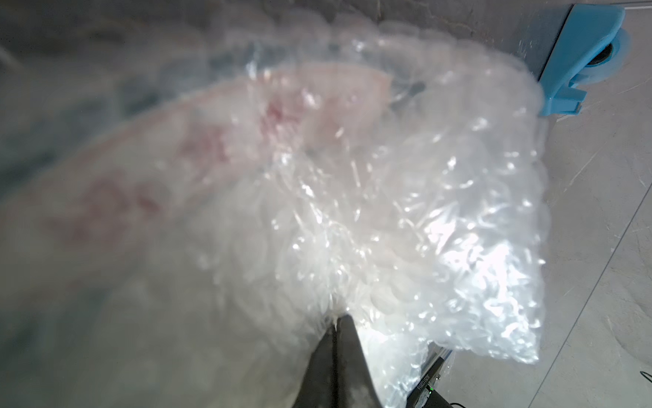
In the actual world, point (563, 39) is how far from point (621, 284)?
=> Around 546 millimeters.
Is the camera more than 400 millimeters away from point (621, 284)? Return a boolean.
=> True
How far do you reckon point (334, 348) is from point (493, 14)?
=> About 161 millimeters.
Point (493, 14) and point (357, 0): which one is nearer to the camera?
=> Point (357, 0) is closest.
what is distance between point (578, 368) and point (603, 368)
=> ~41 millimeters
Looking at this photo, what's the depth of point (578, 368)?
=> Approximately 527 millimeters.
